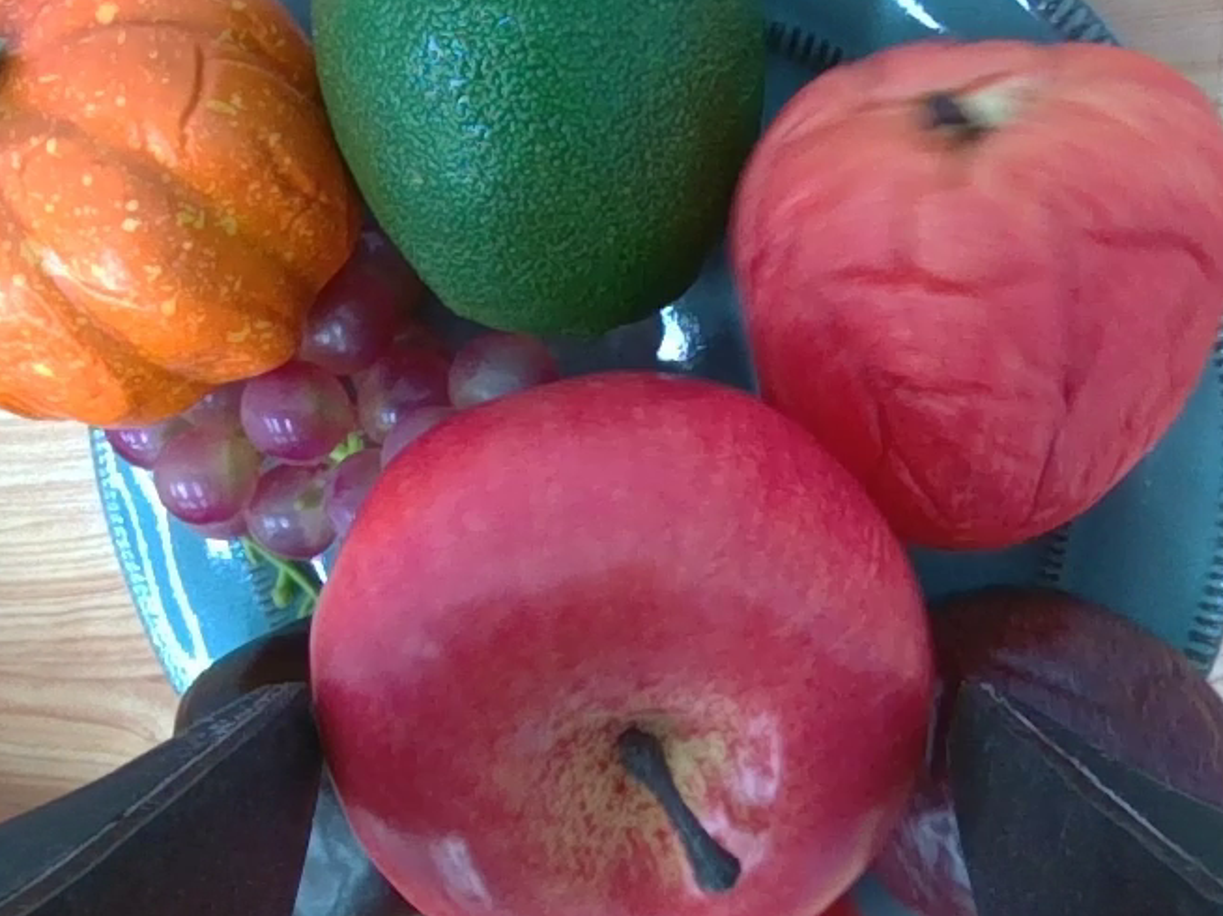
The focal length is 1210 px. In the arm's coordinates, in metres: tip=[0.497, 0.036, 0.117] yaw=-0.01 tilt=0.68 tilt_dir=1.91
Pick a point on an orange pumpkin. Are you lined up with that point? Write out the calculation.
Orange pumpkin: at (113, 169)
Going straight down, the gripper lands at: (628, 708)
Offset right in the picture ≈ -0.074 m
Offset up in the picture ≈ 0.066 m
Picture right, in the arm's axes = (cos(yaw), sin(yaw)) = (cos(-0.01), sin(-0.01)) = (1.000, -0.010)
Picture up, in the arm's axes = (-sin(yaw), cos(yaw)) = (0.010, 1.000)
Move = offset right × picture right + offset up × picture up = -0.074 × (1.000, -0.010) + 0.066 × (0.010, 1.000) = (-0.073, 0.067) m
Goal = tip + move = (0.497, 0.036) + (-0.073, 0.067) = (0.424, 0.103) m
Length of the move = √((-0.073)² + 0.067²) = 0.099 m
Lined up (within 0.02 m)? 0.099 ≥ 0.02, so no
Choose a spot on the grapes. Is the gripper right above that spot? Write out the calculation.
Grapes: at (268, 434)
Going straight down, the gripper lands at: (628, 708)
Offset right in the picture ≈ -0.077 m
Offset up in the picture ≈ 0.025 m
Picture right, in the arm's axes = (cos(yaw), sin(yaw)) = (cos(-0.01), sin(-0.01)) = (1.000, -0.010)
Picture up, in the arm's axes = (-sin(yaw), cos(yaw)) = (0.010, 1.000)
Move = offset right × picture right + offset up × picture up = -0.077 × (1.000, -0.010) + 0.025 × (0.010, 1.000) = (-0.077, 0.026) m
Goal = tip + move = (0.497, 0.036) + (-0.077, 0.026) = (0.420, 0.062) m
Length of the move = √((-0.077)² + 0.026²) = 0.081 m
Lined up (within 0.02 m)? 0.081 ≥ 0.02, so no
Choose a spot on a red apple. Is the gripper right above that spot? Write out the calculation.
Red apple: at (575, 576)
Going straight down, the gripper lands at: (628, 708)
Offset right in the picture ≈ -0.001 m
Offset up in the picture ≈ 0.021 m
Picture right, in the arm's axes = (cos(yaw), sin(yaw)) = (cos(-0.01), sin(-0.01)) = (1.000, -0.010)
Picture up, in the arm's axes = (-sin(yaw), cos(yaw)) = (0.010, 1.000)
Move = offset right × picture right + offset up × picture up = -0.001 × (1.000, -0.010) + 0.021 × (0.010, 1.000) = (-0.001, 0.021) m
Goal = tip + move = (0.497, 0.036) + (-0.001, 0.021) = (0.496, 0.057) m
Length of the move = √((-0.001)² + 0.021²) = 0.021 m
Lined up (within 0.02 m)? 0.021 ≥ 0.02, so no
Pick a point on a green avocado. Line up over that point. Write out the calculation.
Green avocado: at (533, 100)
Going straight down, the gripper lands at: (628, 708)
Offset right in the picture ≈ -0.017 m
Offset up in the picture ≈ 0.074 m
Picture right, in the arm's axes = (cos(yaw), sin(yaw)) = (cos(-0.01), sin(-0.01)) = (1.000, -0.010)
Picture up, in the arm's axes = (-sin(yaw), cos(yaw)) = (0.010, 1.000)
Move = offset right × picture right + offset up × picture up = -0.017 × (1.000, -0.010) + 0.074 × (0.010, 1.000) = (-0.016, 0.074) m
Goal = tip + move = (0.497, 0.036) + (-0.016, 0.074) = (0.481, 0.110) m
Length of the move = √((-0.016)² + 0.074²) = 0.076 m
Lined up before the move (within 0.02 m)? 0.076 ≥ 0.02, so no
